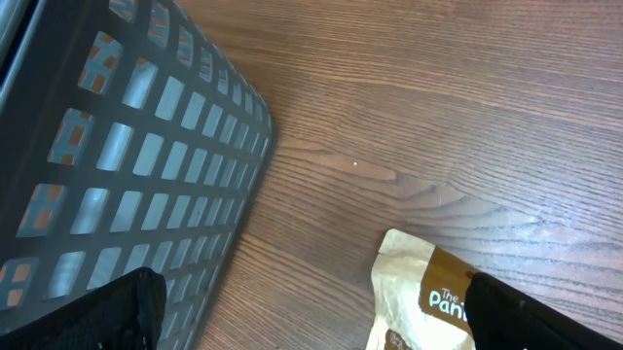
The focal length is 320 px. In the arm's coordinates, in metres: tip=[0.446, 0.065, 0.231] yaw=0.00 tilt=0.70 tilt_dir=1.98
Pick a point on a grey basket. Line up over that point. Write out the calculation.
Grey basket: at (137, 131)
Where the gripper would land: (383, 251)
Gap right in the picture ≈ -0.113 m
Gap up in the picture ≈ 0.071 m
Picture right, in the arm's axes = (cos(yaw), sin(yaw)) = (cos(0.00), sin(0.00)) = (1.000, 0.000)
Picture up, in the arm's axes = (-sin(yaw), cos(yaw)) = (0.000, 1.000)
Move = gap right × picture right + gap up × picture up = -0.113 × (1.000, 0.000) + 0.071 × (0.000, 1.000) = (-0.113, 0.071) m
New position = tip + move = (0.446, 0.065) + (-0.113, 0.071) = (0.333, 0.136) m
Length of the move = √((-0.113)² + 0.071²) = 0.133 m
Lined up already (within 0.02 m)? 0.133 ≥ 0.02, so no
